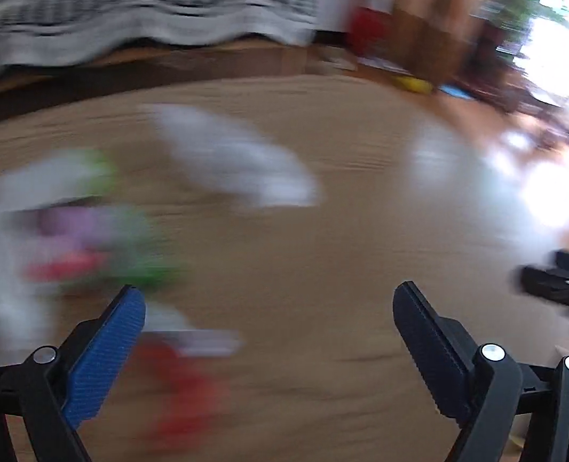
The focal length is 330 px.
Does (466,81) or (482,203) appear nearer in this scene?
(482,203)

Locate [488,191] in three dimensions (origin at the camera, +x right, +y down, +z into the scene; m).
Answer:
(0.265, -0.044, 0.363)

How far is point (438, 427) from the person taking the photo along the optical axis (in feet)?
0.563

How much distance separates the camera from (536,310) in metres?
0.248

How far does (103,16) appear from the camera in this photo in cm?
67.7

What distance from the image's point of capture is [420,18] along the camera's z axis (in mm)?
1628

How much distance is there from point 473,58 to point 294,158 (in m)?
2.435

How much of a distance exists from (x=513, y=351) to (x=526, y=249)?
0.473ft

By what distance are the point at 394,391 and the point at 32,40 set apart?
106.6 cm

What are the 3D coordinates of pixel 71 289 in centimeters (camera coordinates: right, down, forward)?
(-14.1, 4.3, 18.5)

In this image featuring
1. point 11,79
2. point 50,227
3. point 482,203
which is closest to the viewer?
point 50,227

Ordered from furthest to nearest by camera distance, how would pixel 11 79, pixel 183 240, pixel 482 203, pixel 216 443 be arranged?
pixel 11 79, pixel 482 203, pixel 183 240, pixel 216 443

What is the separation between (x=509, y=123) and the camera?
1888 millimetres

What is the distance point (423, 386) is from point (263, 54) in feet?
6.137

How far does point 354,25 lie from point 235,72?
1.137 m

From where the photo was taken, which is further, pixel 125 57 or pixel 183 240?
pixel 125 57

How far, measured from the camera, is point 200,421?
6.18 inches

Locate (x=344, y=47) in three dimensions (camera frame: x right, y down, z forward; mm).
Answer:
(455, -1316, 2081)

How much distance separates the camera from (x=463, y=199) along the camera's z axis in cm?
33.8

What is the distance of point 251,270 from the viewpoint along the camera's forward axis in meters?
0.230

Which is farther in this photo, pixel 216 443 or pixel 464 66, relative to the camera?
pixel 464 66

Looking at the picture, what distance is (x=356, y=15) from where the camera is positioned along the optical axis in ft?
6.360
